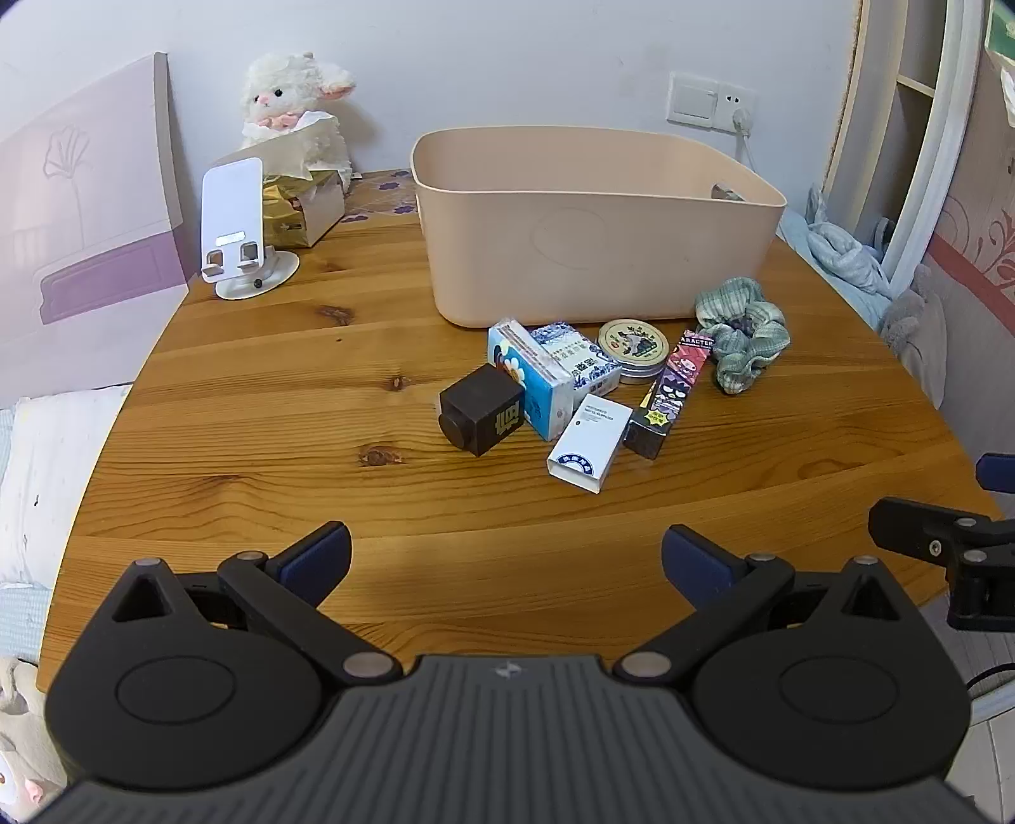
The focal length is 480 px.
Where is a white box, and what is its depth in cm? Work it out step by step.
Pixel: (590, 444)
Endpoints: (565, 431), (615, 452)
Span in the image = sqrt((615 - 565)**2 + (452 - 431)**2) = 54 px
Real span ~ 3.2 cm
Depth = focal length * real span / span in the image = 480 * 3.2 / 54 = 28.4 cm
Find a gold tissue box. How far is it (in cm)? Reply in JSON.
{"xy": [299, 203], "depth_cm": 43.3}
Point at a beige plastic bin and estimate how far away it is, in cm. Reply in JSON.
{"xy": [590, 254], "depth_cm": 30.9}
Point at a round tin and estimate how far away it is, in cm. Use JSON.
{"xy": [633, 343], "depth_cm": 32.6}
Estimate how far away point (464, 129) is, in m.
0.400
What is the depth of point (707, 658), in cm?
6.3
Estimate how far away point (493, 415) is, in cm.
26.7
